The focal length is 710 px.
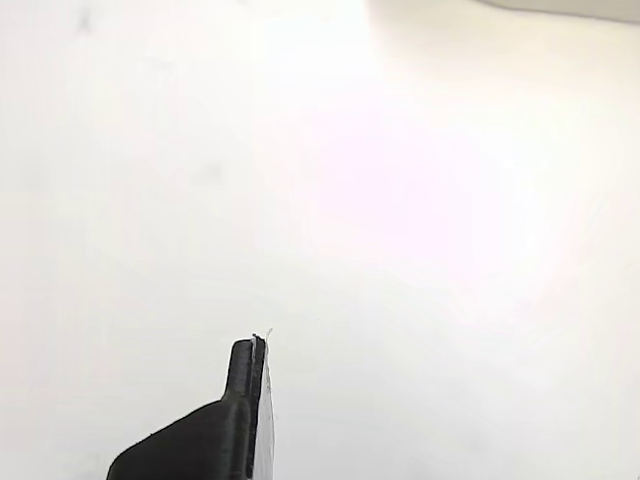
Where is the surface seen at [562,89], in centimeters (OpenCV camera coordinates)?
(12.1, -7.6, 32.8)

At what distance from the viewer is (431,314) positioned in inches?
11.18

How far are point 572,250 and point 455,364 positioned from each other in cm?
7.5

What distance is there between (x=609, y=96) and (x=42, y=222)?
0.944 feet

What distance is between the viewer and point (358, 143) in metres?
0.317

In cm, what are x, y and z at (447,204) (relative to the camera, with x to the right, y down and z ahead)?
(5.6, -1.6, 30.4)

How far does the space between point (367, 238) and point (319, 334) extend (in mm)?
46

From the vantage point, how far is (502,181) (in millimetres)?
307

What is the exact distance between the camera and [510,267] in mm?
291

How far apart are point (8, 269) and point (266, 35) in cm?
17.4

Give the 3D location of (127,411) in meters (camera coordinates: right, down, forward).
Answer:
(-0.081, 0.072, 0.276)

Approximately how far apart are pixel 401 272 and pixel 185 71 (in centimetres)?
14.7

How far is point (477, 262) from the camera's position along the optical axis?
11.50 inches

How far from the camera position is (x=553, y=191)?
305mm

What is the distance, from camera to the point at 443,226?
0.982 feet

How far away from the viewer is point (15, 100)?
0.333 metres

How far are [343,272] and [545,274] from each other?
3.42 inches

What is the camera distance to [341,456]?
0.264 metres
